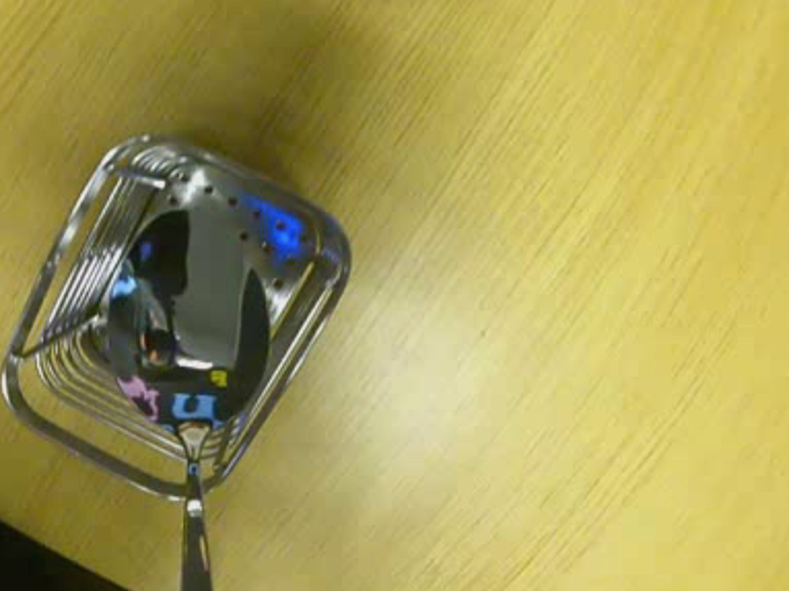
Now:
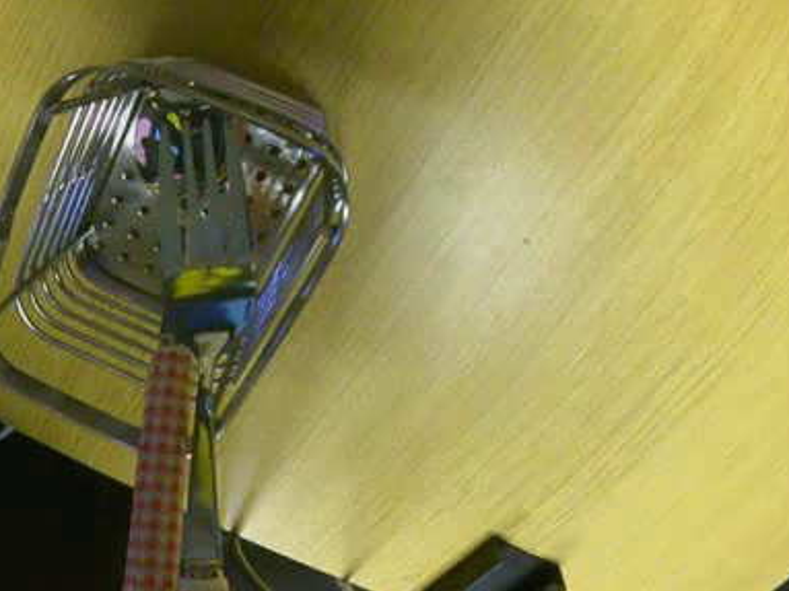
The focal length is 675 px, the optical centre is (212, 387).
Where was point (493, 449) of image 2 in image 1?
[457, 536]
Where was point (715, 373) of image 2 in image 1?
[660, 450]
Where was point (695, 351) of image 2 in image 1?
[640, 429]
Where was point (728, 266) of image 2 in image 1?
[664, 349]
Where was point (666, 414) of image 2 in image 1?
[617, 492]
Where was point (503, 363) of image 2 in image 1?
[465, 446]
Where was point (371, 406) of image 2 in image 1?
[343, 489]
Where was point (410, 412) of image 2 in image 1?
[379, 495]
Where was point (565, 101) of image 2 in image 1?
[515, 207]
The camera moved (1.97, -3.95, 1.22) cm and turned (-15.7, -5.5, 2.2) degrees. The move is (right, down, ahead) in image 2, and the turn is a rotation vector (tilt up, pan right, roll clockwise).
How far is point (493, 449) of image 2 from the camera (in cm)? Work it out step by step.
Match in image 1: (457, 536)
Lens distortion: too large to triangulate
Depth: about 27.5 cm
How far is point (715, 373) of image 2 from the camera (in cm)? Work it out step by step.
Match in image 1: (660, 450)
Lens distortion: too large to triangulate
Depth: about 23.9 cm
